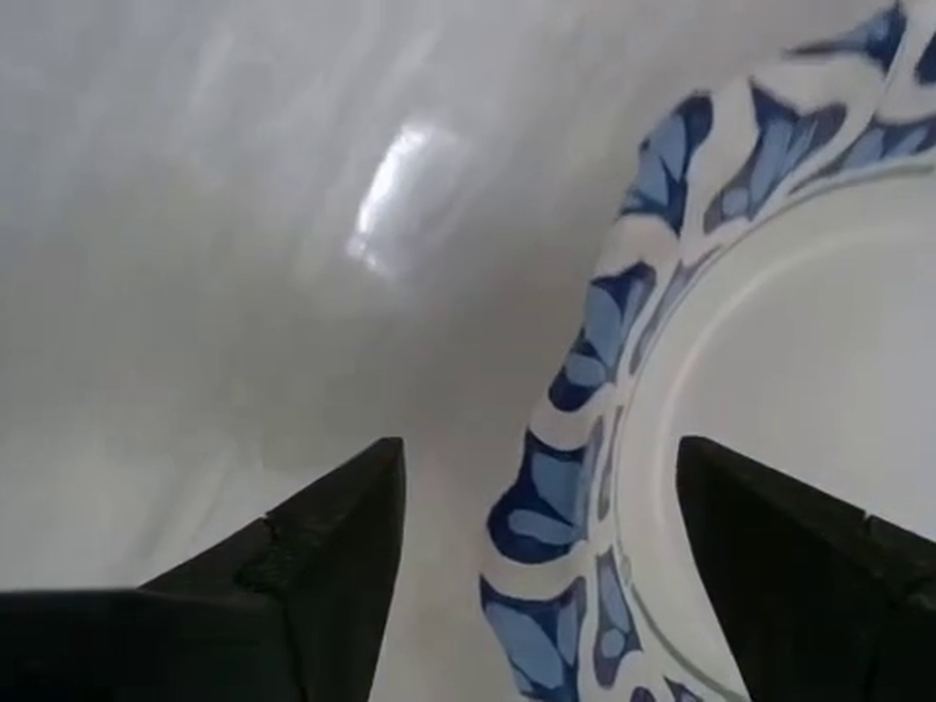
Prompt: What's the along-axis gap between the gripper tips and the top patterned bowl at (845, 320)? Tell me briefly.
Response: 4.0 cm ahead.

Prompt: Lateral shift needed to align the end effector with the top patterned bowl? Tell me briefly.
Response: Around 7.1 cm right.

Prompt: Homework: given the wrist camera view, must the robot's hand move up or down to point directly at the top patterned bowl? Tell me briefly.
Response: Direction: up.

